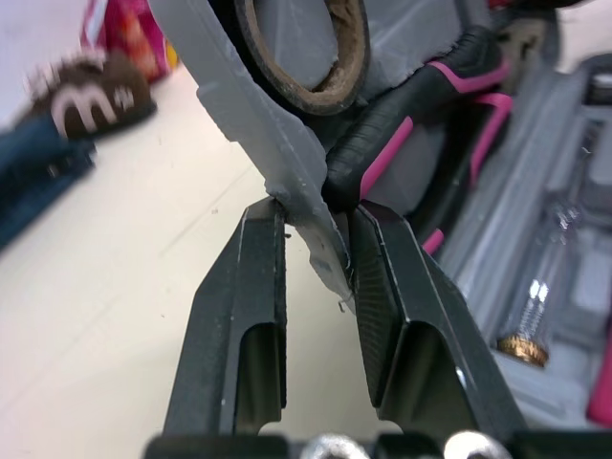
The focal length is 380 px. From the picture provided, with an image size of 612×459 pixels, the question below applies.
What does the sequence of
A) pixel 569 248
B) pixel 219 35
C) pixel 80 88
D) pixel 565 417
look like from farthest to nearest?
pixel 80 88, pixel 569 248, pixel 565 417, pixel 219 35

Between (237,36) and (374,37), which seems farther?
(374,37)

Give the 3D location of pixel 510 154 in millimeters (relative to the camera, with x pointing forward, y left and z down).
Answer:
(144, -79, -29)

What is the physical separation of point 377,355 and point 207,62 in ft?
0.196

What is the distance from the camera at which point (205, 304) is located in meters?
0.062

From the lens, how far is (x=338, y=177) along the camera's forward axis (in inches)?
3.39

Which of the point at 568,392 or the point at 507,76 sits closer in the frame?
the point at 568,392

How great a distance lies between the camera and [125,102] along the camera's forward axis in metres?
0.420

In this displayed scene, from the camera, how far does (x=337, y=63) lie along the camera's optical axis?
3.81 inches

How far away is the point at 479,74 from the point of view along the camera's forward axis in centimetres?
11.9

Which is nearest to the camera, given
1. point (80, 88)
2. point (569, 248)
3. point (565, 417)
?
point (565, 417)

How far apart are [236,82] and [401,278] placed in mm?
44

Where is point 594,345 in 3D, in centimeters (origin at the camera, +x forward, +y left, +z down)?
(10.4, -8.1, 3.3)

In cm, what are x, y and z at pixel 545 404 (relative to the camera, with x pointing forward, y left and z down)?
(9.6, -6.2, 4.5)

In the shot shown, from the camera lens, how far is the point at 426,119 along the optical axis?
11.0cm

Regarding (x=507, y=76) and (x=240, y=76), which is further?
(x=507, y=76)

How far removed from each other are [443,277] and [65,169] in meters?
0.407

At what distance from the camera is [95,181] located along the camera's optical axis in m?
0.393

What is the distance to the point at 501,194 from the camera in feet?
0.416

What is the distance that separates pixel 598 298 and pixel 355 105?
91 mm

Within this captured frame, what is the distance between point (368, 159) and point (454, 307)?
4.3 cm

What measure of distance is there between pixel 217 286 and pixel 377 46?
0.078 m

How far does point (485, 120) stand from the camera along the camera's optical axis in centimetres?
12.9
